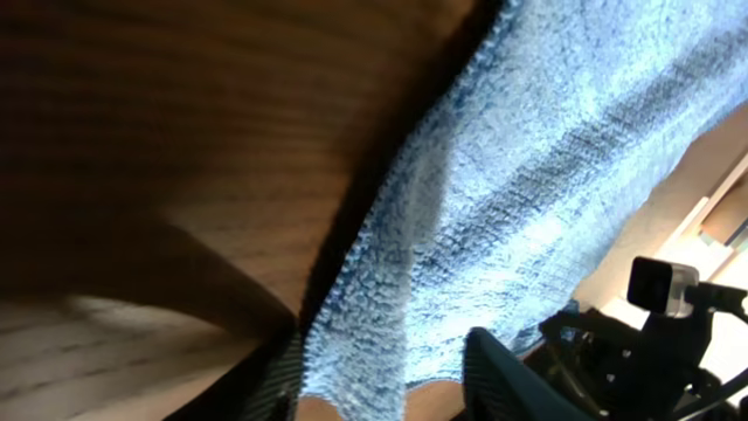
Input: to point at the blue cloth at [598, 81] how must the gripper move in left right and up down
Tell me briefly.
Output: It needs 71 mm right and 57 mm up.
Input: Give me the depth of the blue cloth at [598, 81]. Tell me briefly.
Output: About 119 mm.
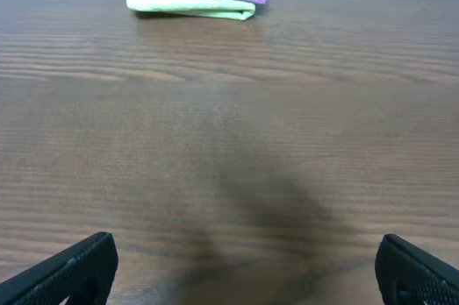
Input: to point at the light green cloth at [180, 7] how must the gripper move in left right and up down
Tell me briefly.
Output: It needs 78 mm left and 74 mm up.
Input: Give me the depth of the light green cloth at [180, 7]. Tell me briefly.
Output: About 349 mm.
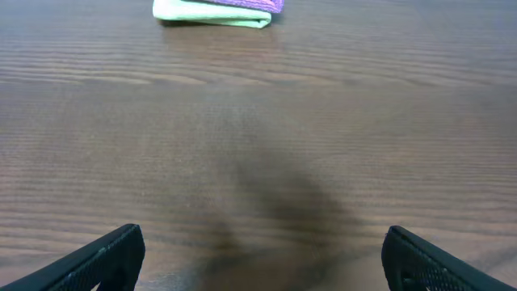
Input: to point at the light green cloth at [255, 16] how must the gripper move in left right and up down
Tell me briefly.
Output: It needs 7 mm left and 74 mm up.
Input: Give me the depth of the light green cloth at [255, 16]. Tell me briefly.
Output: About 351 mm.
